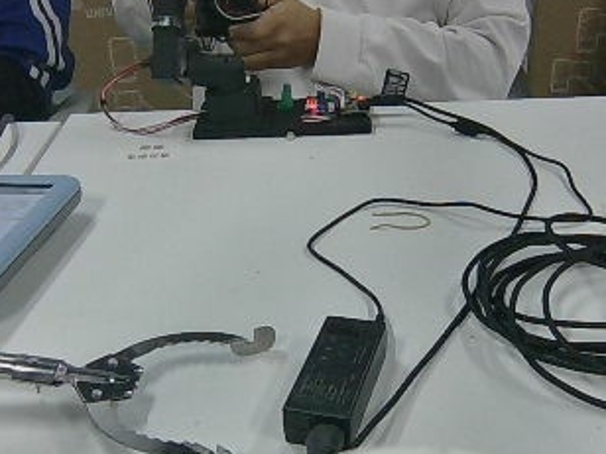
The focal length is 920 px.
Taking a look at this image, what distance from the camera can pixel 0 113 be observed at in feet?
4.120

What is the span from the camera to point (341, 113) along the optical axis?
1.023 metres

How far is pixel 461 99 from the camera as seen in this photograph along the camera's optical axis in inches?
50.65

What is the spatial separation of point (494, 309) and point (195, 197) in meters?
0.339

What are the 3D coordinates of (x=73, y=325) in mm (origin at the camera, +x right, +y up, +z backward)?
(-179, -77, -721)

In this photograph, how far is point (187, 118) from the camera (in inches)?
42.27

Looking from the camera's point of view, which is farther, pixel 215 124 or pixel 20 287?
pixel 215 124

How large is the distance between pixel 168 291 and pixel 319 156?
0.276m

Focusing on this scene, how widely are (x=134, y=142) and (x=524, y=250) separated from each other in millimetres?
466

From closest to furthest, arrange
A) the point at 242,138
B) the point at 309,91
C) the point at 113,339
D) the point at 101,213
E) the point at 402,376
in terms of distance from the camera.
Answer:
1. the point at 402,376
2. the point at 113,339
3. the point at 101,213
4. the point at 242,138
5. the point at 309,91

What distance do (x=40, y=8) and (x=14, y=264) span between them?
709 millimetres

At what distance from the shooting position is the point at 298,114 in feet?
3.379

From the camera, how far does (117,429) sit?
587 millimetres

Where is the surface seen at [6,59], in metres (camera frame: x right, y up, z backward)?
(-0.408, 0.230, -1.294)

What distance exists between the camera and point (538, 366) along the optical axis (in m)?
0.633

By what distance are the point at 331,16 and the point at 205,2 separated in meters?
0.194

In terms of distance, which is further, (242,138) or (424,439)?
(242,138)

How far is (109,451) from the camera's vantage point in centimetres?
59.1

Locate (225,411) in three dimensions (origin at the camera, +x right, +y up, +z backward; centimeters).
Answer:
(-5.3, -12.6, -61.9)

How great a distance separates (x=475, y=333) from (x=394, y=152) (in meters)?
0.327

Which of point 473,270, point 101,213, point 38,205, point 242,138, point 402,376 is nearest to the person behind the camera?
point 402,376

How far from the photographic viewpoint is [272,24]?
44.84 inches

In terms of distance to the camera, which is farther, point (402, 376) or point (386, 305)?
point (386, 305)
